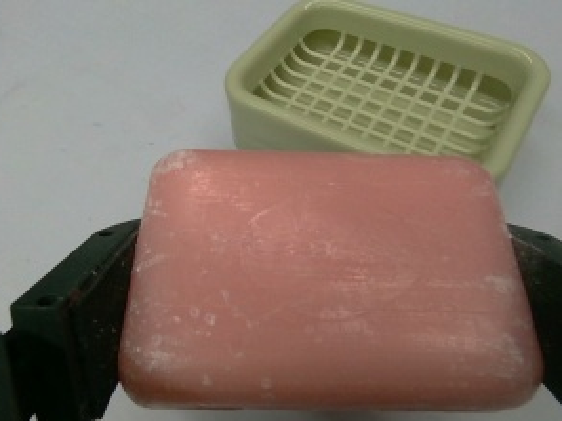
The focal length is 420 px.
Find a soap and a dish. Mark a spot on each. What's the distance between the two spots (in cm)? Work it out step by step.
Soap: pixel (328, 280), depth ≈ 7.4 cm
Dish: pixel (395, 80), depth ≈ 19.2 cm
Offset in the image plane ≈ 8.9 cm
Depth offset = 19.2 - 7.4 = 11.8 cm
Distance = √(offset in the image plane² + depth offset²) = √(8.9² + 11.8²) = 14.8 cm
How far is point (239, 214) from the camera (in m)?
0.08
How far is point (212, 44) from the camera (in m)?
0.25
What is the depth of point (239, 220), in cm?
7.9
